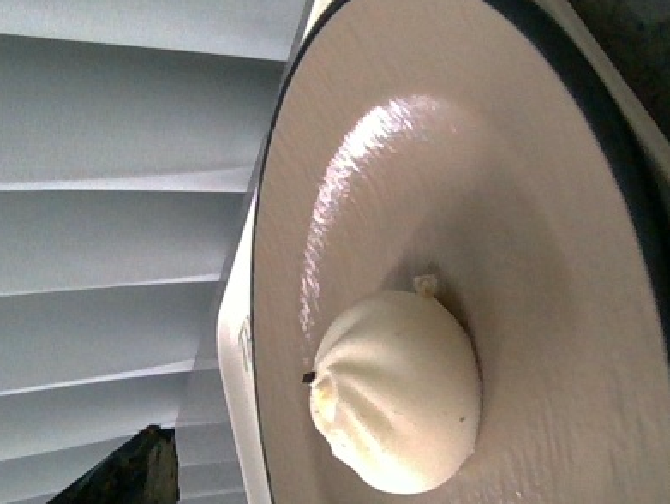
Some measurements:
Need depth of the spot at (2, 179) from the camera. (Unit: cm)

39.6 centimetres

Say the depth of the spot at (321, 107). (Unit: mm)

225 millimetres

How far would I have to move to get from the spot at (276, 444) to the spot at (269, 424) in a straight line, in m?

0.010 metres

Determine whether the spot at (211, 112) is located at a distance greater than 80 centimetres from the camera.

No

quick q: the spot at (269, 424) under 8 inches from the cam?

No

